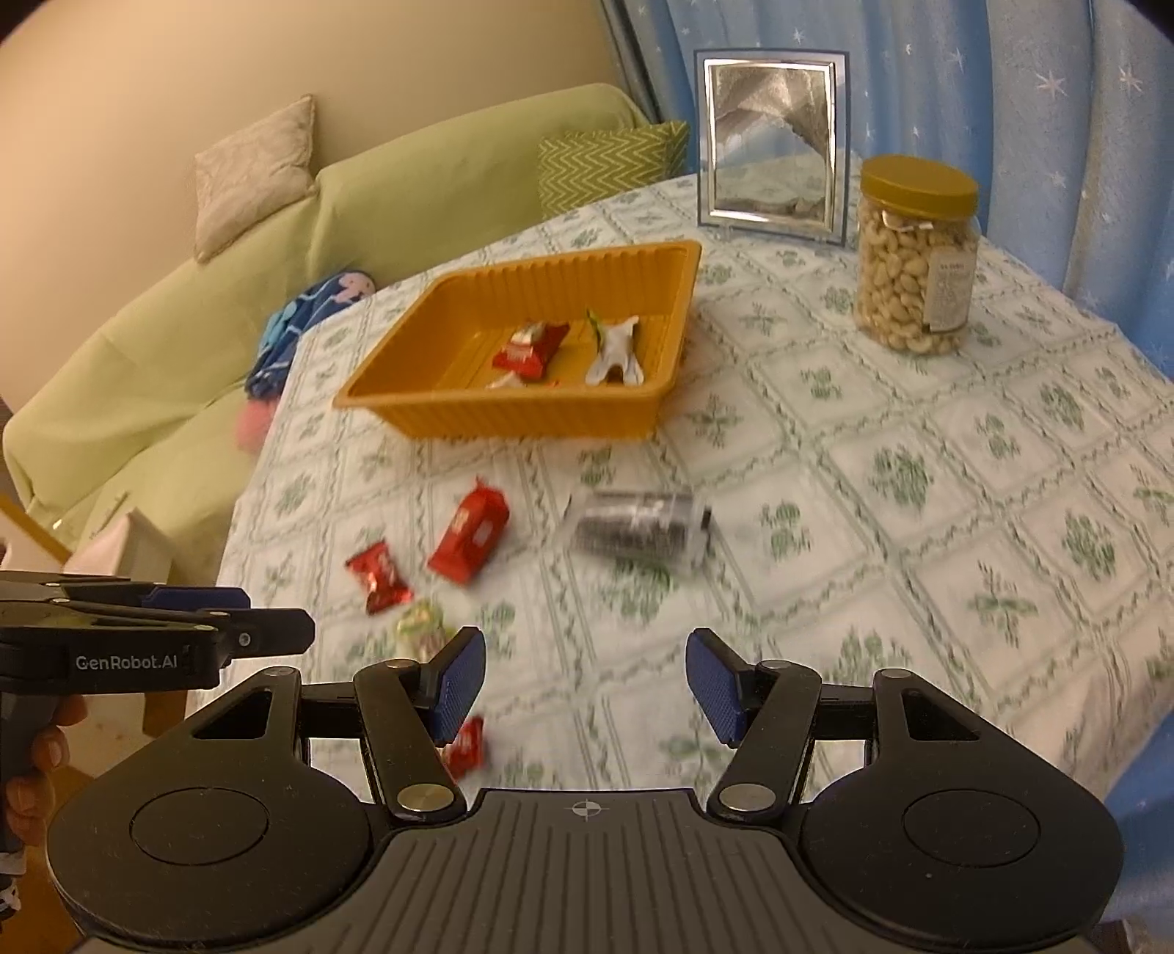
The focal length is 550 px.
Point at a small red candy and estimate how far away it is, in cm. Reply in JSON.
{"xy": [470, 538], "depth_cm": 32.7}
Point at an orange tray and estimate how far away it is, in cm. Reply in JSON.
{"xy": [458, 346], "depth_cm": 52.3}
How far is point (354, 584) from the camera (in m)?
0.36
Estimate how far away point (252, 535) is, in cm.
42.4
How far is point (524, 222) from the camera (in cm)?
136.1
